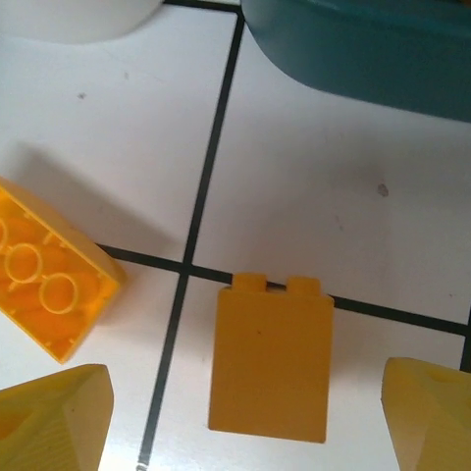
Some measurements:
Q: Compute the position of the white tiles relative to the camera in m. Axis convention: x right, y down, z forward.
A: (0.038, -0.019, 0.136)
